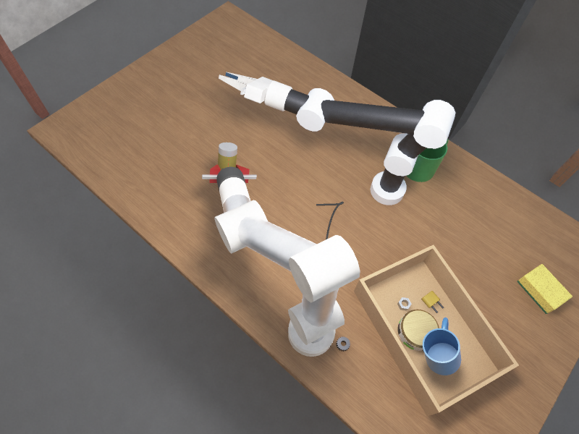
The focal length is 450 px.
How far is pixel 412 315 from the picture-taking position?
994 mm

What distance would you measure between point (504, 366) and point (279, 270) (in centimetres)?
52.6

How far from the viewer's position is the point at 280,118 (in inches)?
51.28

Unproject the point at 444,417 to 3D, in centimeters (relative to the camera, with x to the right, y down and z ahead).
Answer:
(32.0, 41.4, 93.0)

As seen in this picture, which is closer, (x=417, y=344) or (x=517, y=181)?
(x=417, y=344)

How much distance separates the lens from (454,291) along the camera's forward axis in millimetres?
1021

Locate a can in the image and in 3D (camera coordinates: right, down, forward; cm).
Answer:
(415, 328), at (27.5, 24.2, 98.0)

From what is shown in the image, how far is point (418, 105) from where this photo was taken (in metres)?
2.26

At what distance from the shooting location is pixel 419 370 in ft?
3.18

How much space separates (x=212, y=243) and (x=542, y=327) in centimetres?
79.3

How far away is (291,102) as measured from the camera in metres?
1.04

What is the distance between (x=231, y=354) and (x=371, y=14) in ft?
5.34

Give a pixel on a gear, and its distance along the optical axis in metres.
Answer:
(345, 341), 0.986 metres

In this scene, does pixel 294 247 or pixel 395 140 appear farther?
pixel 395 140

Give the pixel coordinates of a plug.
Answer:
[431, 300]

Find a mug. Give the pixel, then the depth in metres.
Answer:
[442,350], 0.950 metres

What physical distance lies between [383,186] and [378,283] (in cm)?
25.0

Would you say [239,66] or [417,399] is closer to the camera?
[417,399]

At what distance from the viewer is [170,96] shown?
1325 millimetres

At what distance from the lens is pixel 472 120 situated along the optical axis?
2.43 meters

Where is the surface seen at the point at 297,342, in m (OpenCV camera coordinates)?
(0.016, 0.267, 0.957)
